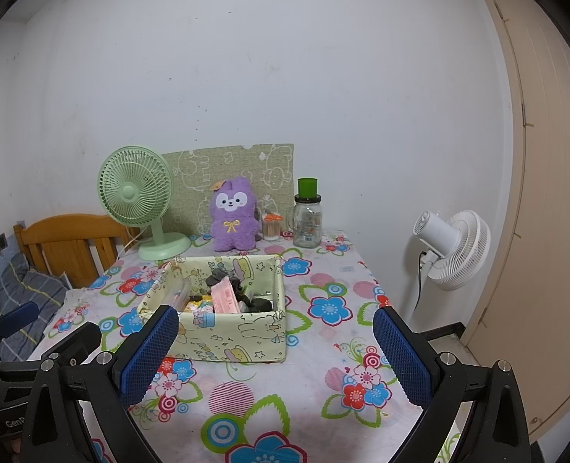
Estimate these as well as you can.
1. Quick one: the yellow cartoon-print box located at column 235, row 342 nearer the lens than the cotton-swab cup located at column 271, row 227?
yes
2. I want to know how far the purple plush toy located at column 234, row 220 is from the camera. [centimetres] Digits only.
62.9
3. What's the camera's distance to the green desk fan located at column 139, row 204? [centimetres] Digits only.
49.7
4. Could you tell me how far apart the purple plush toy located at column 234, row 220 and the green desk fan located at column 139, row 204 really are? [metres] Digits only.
0.258
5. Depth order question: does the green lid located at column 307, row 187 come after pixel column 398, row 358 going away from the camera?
yes
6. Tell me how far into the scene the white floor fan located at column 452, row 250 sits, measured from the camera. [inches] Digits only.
24.4
